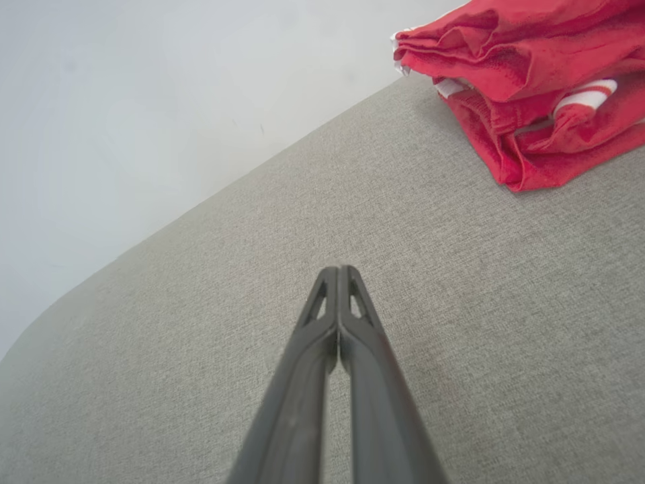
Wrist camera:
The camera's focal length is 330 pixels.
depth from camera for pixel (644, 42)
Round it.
Estimated at 14 centimetres.
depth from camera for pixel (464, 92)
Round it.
Estimated at 23 centimetres.
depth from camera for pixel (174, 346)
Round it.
Estimated at 26 centimetres.
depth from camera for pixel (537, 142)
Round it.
Estimated at 17 centimetres.
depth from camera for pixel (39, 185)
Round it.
Estimated at 67 centimetres.
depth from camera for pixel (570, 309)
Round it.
Estimated at 13 centimetres.
